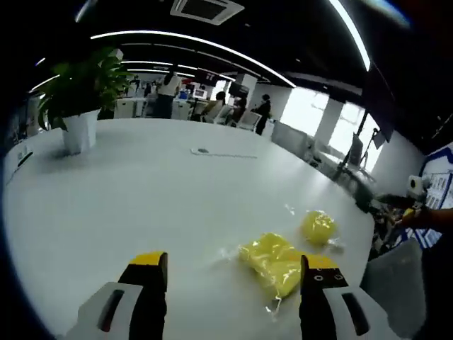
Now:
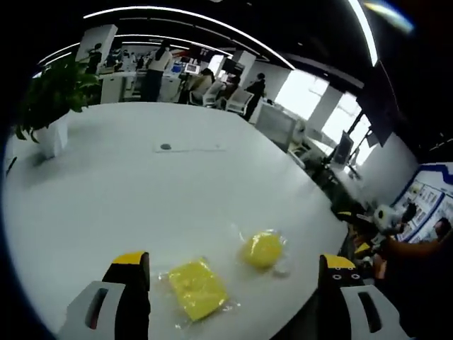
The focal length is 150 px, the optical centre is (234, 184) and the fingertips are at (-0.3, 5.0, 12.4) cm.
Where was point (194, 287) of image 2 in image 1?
[277, 258]
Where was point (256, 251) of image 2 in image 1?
[317, 226]
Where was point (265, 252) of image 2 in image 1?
[326, 227]
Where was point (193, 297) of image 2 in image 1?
[279, 270]
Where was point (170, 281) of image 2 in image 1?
[250, 255]
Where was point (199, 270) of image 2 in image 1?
[278, 241]
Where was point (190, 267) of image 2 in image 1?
[267, 239]
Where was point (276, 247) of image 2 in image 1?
[332, 224]
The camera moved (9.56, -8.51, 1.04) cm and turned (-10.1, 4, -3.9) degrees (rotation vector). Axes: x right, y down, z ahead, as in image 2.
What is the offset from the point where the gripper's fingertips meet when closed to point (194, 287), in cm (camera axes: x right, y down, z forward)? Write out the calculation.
Match in image 1: (277, 258)
Lens distortion: too large to triangulate
Depth ~ 17.8 cm
Right of the camera ~ -6.0 cm
Down from the camera ~ 15.3 cm
Offset = (right, down, depth) - fingertips = (-6.0, 15.3, 17.8) - (-0.3, 5.0, 12.4) = (-5.7, 10.3, 5.4) cm
Between the fingers? no
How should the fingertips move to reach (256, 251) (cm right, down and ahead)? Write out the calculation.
Match in image 1: (317, 226)
Lens distortion: noticeable, but triangulation still works here
With the camera's turn undone = (317, 226) rotated by (10.1, -4, 3.9) degrees = (299, 202)
Shift in y = 202 - 251 = -49 px
Pixels from centre = 202 - 184 = 18 px
Depth = (focal length * move down - pixels from centre * move ahead) / shift = (150 * (-8.51) - 18 * 1.04) / (-49) = (-1276.5 - 18.72) / (-49) = -1295.22 / (-49) = 26.4 cm
Right of the camera ~ 4.1 cm
Down from the camera ~ 12.8 cm
Offset = (right, down, depth) - fingertips = (4.1, 12.8, 26.4) - (-0.3, 5.0, 12.4) = (4.4, 7.8, 14.0) cm
Between the fingers? no
